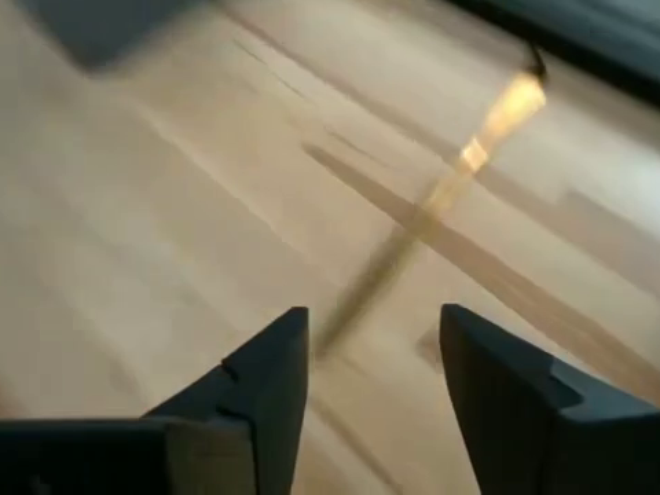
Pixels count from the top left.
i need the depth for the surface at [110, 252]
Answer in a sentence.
The surface at [110, 252] is at a depth of 9.0 in.

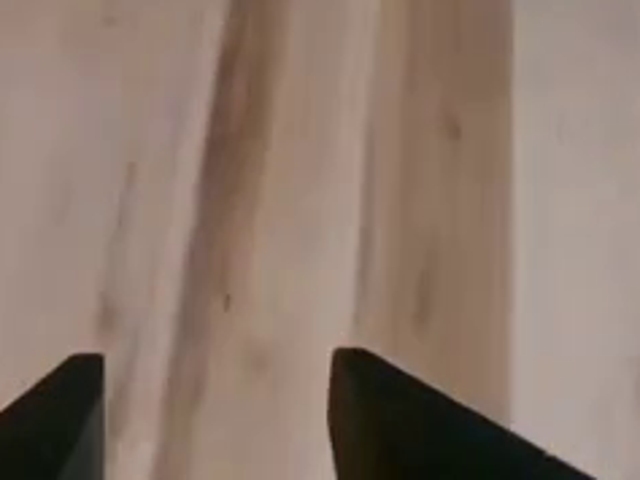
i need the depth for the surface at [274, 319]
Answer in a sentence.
The surface at [274, 319] is at a depth of 8.5 in.

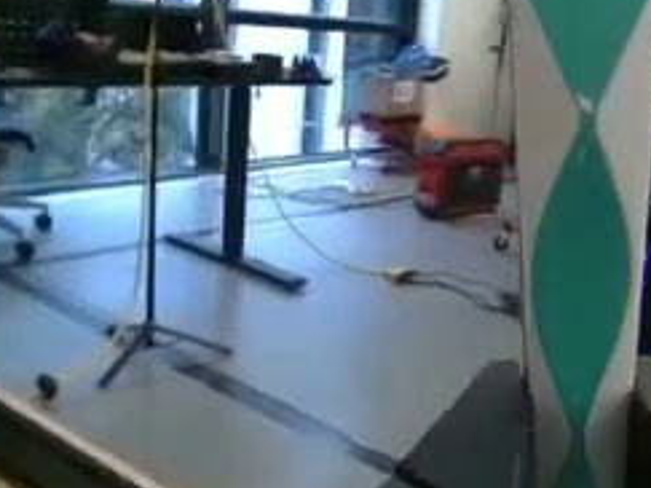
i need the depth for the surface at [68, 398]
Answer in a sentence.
The surface at [68, 398] is at a depth of 94.9 in.

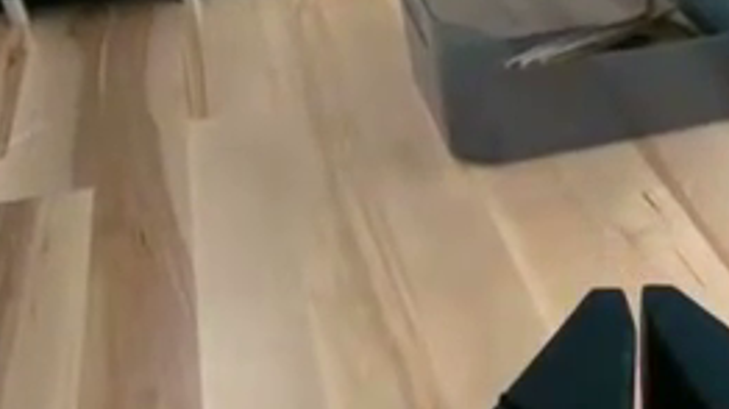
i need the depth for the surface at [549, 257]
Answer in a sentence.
The surface at [549, 257] is at a depth of 15.7 in.

